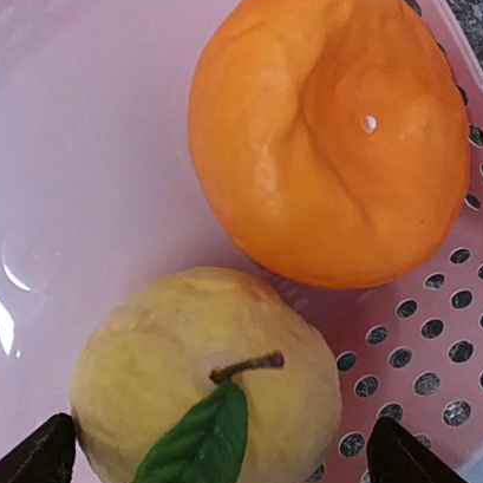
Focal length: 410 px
- To tow the pink basket seen at x=26, y=185 closer to the centre of the photo, which side of it should the rope be tied to, right or left?
- Right.
- Would you be wrong to say the pink basket seen at x=26, y=185 is in neither the centre nor the right of the picture?
- No.
